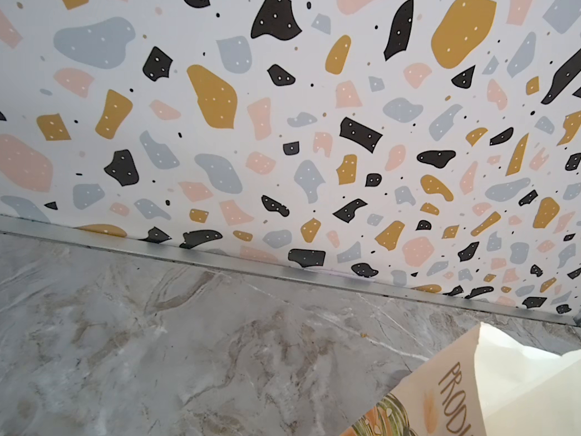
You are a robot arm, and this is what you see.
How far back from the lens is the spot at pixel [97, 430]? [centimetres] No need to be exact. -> 33
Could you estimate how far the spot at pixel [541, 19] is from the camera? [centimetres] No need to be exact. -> 38
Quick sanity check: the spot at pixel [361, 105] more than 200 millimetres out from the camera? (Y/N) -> Y
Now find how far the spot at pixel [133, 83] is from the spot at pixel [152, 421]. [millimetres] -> 294
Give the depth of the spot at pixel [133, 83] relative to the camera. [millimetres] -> 399
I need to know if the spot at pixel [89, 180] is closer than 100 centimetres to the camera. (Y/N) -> Y
